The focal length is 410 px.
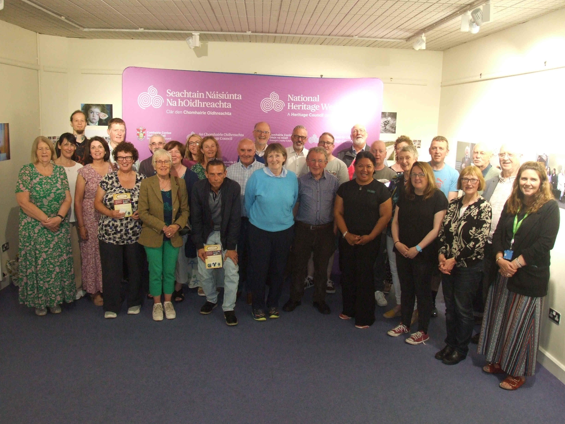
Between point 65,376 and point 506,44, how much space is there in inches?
208

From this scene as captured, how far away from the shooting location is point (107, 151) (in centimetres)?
403

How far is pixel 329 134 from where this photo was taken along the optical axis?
4.73 metres

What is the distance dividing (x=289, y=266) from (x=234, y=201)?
1.03 m

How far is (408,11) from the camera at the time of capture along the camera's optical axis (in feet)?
13.5

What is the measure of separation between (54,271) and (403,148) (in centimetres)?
357

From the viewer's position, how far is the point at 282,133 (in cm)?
557

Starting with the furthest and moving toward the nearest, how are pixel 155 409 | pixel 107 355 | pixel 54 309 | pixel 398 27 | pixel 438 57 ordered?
1. pixel 438 57
2. pixel 398 27
3. pixel 54 309
4. pixel 107 355
5. pixel 155 409

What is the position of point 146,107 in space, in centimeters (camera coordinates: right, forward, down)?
(-175, 525, -134)

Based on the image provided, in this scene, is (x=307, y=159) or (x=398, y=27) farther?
(x=398, y=27)

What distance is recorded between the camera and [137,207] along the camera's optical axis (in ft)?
12.3

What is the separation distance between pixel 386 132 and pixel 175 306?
3.98 metres

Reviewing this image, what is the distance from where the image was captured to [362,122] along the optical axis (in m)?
5.56

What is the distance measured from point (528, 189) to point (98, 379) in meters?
3.35

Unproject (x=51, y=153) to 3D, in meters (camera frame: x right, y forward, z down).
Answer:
(-2.16, 3.81, -0.54)

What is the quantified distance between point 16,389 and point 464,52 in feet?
19.7

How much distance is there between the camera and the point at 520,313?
2971mm

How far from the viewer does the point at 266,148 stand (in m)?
4.14

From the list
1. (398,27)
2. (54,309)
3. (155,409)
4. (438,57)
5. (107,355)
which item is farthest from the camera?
(438,57)

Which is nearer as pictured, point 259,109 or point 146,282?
point 146,282

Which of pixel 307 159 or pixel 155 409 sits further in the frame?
pixel 307 159

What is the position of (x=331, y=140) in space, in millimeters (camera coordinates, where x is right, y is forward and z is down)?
(561, 4733, -829)

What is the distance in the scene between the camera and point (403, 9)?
405 centimetres
